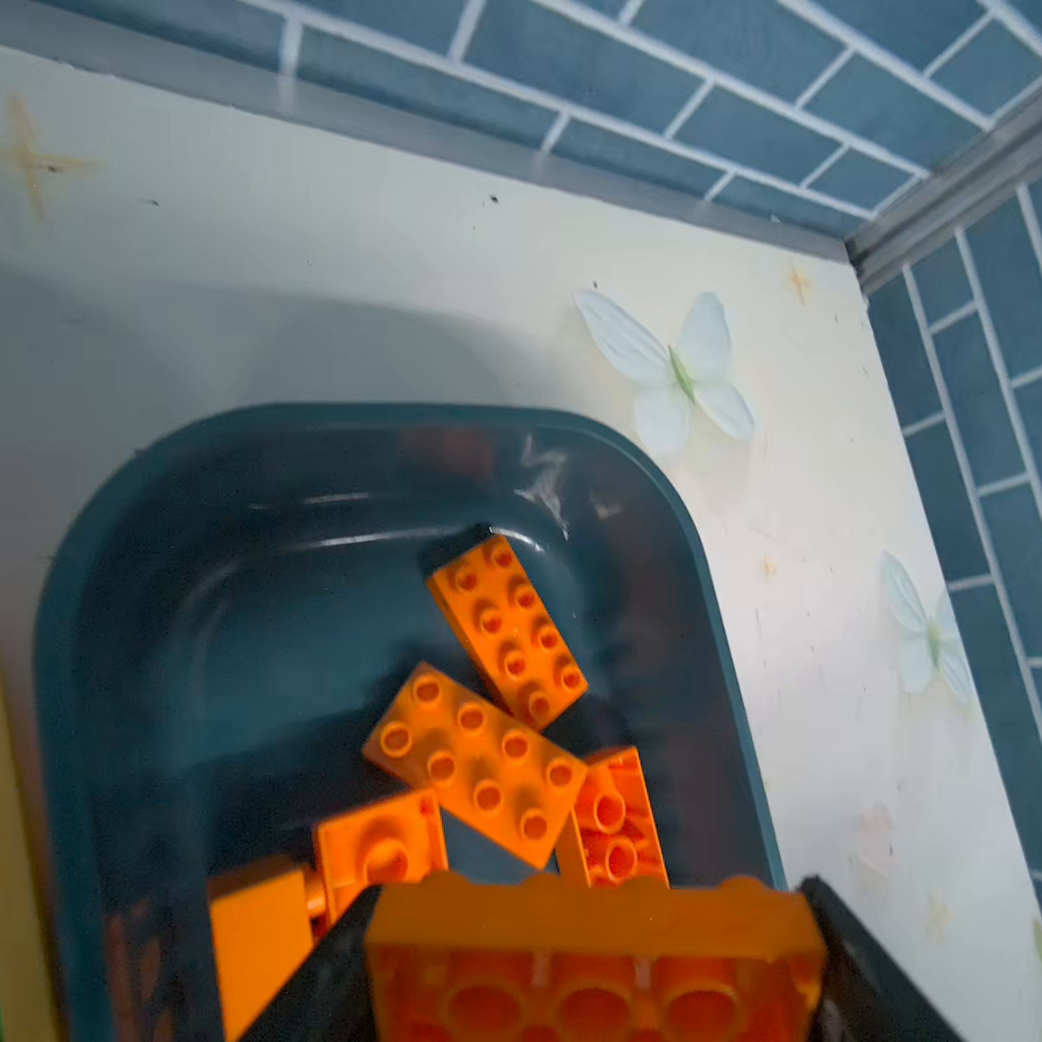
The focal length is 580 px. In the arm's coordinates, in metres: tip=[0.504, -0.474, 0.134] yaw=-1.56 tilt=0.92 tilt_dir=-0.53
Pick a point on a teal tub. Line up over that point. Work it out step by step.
Teal tub: pixel (164, 585)
Spot straight below the gripper: (586, 898)
Offset right in the image ≈ -0.066 m
Offset up in the image ≈ 0.061 m
Image right, in the arm's axes = (cos(yaw), sin(yaw)) = (cos(-1.56), sin(-1.56)) = (0.011, -1.000)
Image up, in the arm's axes = (-sin(yaw), cos(yaw)) = (1.000, 0.011)
Move = offset right · image right + offset up · image up = -0.066 · (0.011, -1.000) + 0.061 · (1.000, 0.011) = (0.060, 0.067) m
Target = tip + move = (0.504, -0.474) + (0.060, 0.067) = (0.564, -0.407) m
Length of the move = √(0.060² + 0.067²) = 0.090 m
Lined up before the move (within 0.02 m)? 0.090 ≥ 0.02, so no
